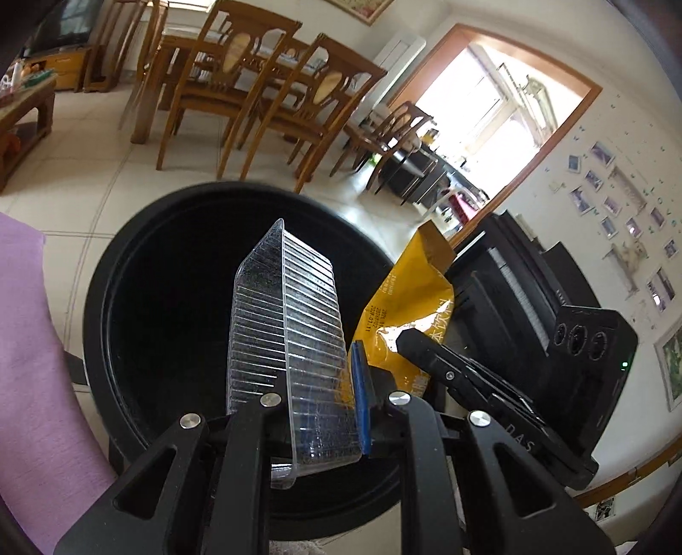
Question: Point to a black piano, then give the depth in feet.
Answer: [524, 273], 4 ft

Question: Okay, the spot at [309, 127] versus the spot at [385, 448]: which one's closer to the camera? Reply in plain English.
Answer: Of the spot at [309, 127] and the spot at [385, 448], the shallower in depth is the spot at [385, 448].

